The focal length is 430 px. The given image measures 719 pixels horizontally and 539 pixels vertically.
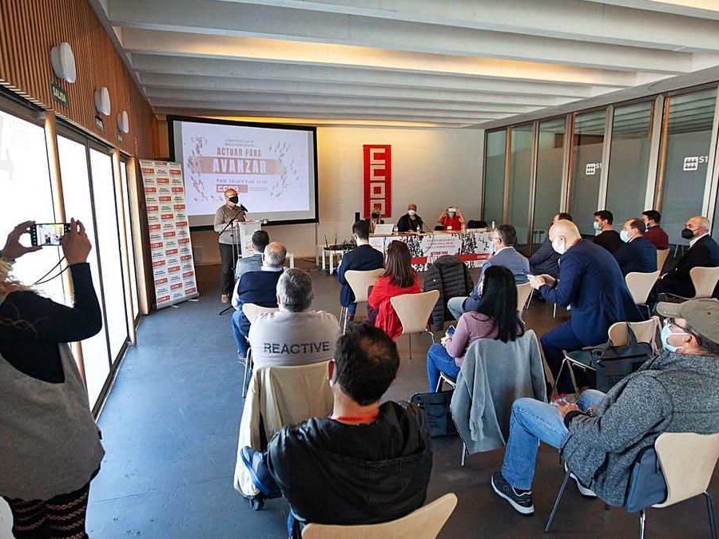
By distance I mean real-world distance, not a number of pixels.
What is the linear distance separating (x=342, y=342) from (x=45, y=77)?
85.9 inches

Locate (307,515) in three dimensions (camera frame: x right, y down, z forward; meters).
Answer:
(-0.16, 0.74, 1.30)

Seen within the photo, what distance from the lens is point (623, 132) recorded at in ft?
27.2

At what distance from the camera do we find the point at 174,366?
384cm

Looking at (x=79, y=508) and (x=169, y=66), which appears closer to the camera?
(x=79, y=508)

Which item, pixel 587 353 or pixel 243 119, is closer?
pixel 587 353

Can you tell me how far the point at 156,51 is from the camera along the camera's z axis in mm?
4320

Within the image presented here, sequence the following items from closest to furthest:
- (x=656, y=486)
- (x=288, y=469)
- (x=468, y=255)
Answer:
1. (x=288, y=469)
2. (x=656, y=486)
3. (x=468, y=255)

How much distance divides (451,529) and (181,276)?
16.6ft

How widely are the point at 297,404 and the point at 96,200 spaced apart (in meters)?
2.68

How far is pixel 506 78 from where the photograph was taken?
6034 mm

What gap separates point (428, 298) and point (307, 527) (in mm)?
2775

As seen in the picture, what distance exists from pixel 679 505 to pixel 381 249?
5291mm

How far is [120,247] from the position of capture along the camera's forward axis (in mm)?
4390

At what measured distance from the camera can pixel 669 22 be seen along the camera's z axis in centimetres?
464

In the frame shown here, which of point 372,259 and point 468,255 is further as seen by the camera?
point 468,255

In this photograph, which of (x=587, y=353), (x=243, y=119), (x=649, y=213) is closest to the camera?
(x=587, y=353)

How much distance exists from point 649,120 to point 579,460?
7.77 meters

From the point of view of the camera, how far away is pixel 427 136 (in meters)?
11.0

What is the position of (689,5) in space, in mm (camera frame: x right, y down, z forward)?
(2700, -2182, 3880)

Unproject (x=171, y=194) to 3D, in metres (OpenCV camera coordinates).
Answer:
(-2.69, -1.07, 5.95)

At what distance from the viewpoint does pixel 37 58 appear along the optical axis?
2060mm

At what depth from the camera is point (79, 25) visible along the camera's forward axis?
2.88 m
